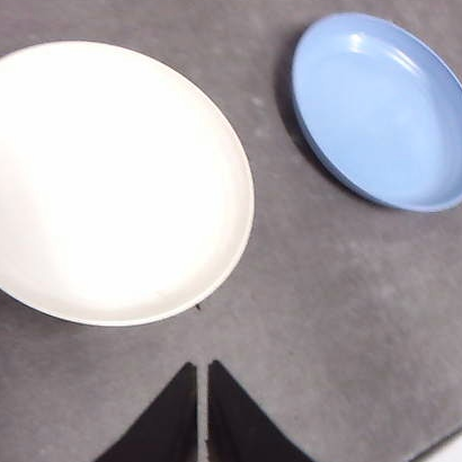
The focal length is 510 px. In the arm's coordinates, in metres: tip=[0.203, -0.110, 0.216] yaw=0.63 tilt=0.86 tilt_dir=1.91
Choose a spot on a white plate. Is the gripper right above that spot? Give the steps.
White plate: pixel (94, 180)
Going straight down, the gripper lands at: (97, 450)
Offset right in the image ≈ -0.019 m
Offset up in the image ≈ 0.170 m
Image right, in the arm's axes = (cos(yaw), sin(yaw)) = (cos(0.63), sin(0.63)) = (0.808, 0.589)
Image up, in the arm's axes = (-sin(yaw), cos(yaw)) = (-0.589, 0.808)
Move = offset right · image right + offset up · image up = -0.019 · (0.808, 0.589) + 0.170 · (-0.589, 0.808) = (-0.115, 0.126) m
New position = tip + move = (0.203, -0.110) + (-0.115, 0.126) = (0.088, 0.016) m
Distance to move = √((-0.115)² + 0.126²) = 0.171 m
Lined up (within 0.02 m)? 0.171 ≥ 0.02, so no
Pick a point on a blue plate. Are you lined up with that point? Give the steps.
Blue plate: pixel (387, 115)
Going straight down, the gripper lands at: (97, 450)
Offset right in the image ≈ 0.240 m
Offset up in the image ≈ 0.297 m
Image right, in the arm's axes = (cos(yaw), sin(yaw)) = (cos(0.63), sin(0.63)) = (0.808, 0.589)
Image up, in the arm's axes = (-sin(yaw), cos(yaw)) = (-0.589, 0.808)
Move = offset right · image right + offset up · image up = 0.240 · (0.808, 0.589) + 0.297 · (-0.589, 0.808) = (0.019, 0.381) m
New position = tip + move = (0.203, -0.110) + (0.019, 0.381) = (0.222, 0.271) m
Distance to move = √(0.019² + 0.381²) = 0.381 m
Lined up (within 0.02 m)? 0.381 ≥ 0.02, so no
